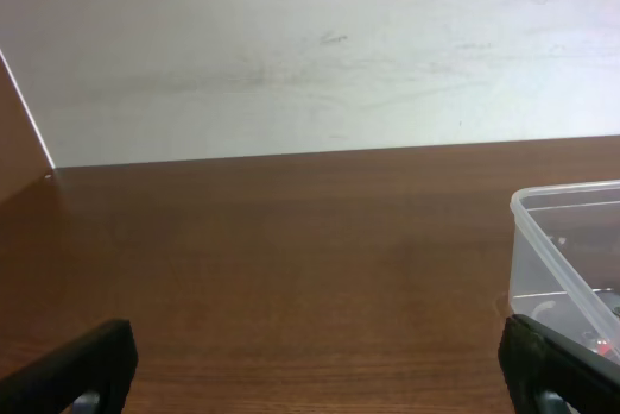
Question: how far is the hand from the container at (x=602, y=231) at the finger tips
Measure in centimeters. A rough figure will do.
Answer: Approximately 29 cm.

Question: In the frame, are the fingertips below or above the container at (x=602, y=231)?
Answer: Below.

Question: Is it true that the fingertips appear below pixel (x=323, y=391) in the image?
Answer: No.

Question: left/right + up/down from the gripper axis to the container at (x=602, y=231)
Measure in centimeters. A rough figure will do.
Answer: 22 cm to the right and 8 cm down.

